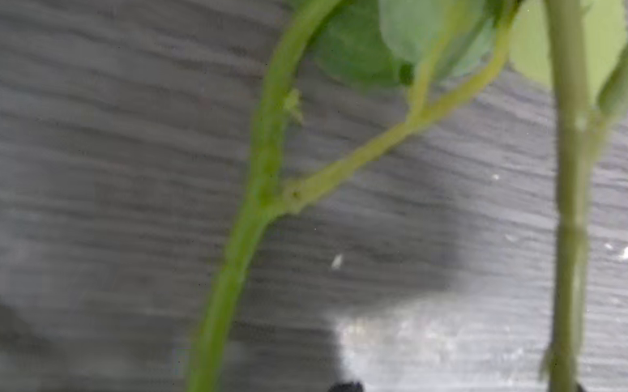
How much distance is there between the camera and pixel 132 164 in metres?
0.09

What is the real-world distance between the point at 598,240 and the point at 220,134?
0.09 metres

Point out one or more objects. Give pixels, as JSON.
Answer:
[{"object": "green stem", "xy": [566, 232]}]

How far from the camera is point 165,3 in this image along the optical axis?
0.263 ft

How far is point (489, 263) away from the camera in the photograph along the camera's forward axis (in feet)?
0.36

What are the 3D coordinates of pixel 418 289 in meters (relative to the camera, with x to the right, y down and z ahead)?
(0.021, 0.017, 0.108)

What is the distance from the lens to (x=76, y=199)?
8.8cm

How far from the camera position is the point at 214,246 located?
0.311 ft

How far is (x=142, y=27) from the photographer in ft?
0.27

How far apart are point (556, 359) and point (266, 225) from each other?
0.162 feet

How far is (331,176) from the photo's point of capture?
3.71 inches

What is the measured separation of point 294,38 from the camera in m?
0.08

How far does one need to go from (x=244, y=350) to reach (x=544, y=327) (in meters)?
0.07

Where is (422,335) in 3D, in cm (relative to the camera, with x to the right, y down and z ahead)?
(2.3, 2.6, 11.2)
